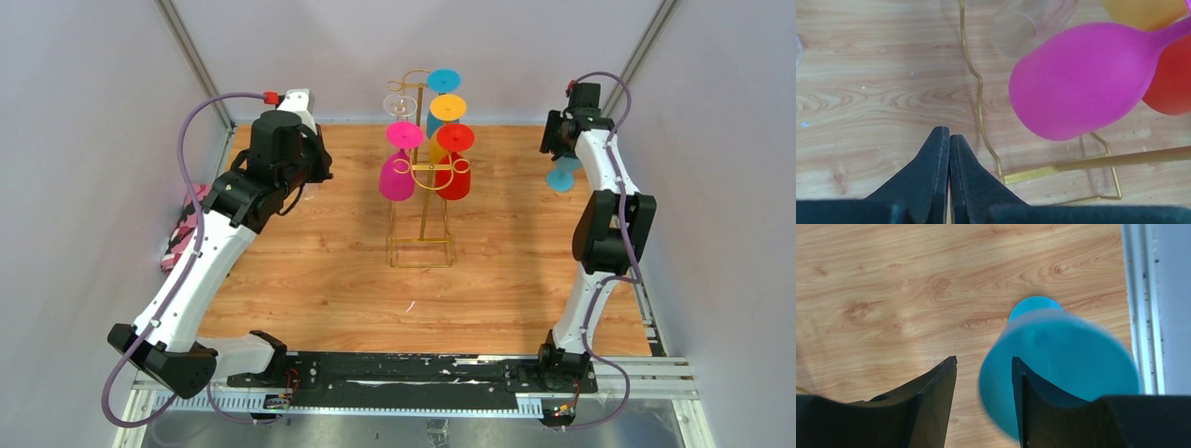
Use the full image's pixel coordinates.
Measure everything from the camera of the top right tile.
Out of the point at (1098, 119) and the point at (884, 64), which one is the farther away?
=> point at (884, 64)
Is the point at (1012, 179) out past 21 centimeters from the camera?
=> yes
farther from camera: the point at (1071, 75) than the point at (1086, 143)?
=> no
